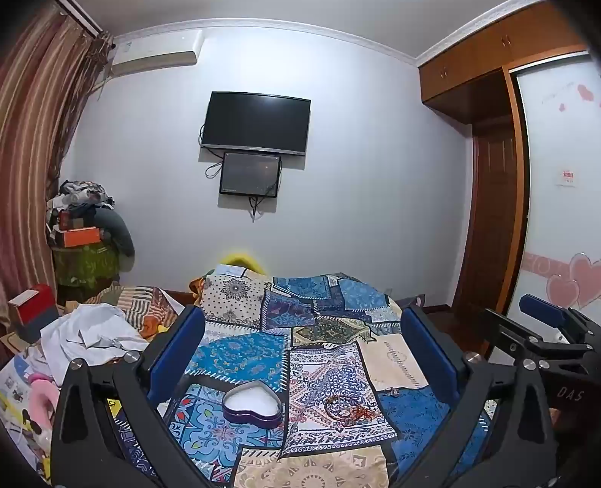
- Can you tell how far the purple heart-shaped box near column 253, row 405 is from the camera? Answer in m.
= 0.33
- What is the depth value of the bed near column 245, row 349? Answer in m.
= 0.51
- How far back from the spot at pixel column 132, row 304 is the spot at pixel column 299, row 220 along the optical axis? Answer in m.
= 0.81
- Depth ordering question: the spot at pixel column 328, row 326 in front of the spot at pixel column 416, row 281 relative to the camera?
= Yes
- The spot at pixel column 479, row 249 vs the spot at pixel column 430, row 287: is the first one nearer the camera?
= Yes
- Tell me the distance from the viewpoint to the spot at pixel column 381, row 264. Answer in m.
= 1.89
- What's the spatial distance between the bed near column 245, row 349 and the purple heart-shaped box near column 253, row 405? Answer in m.
= 0.19
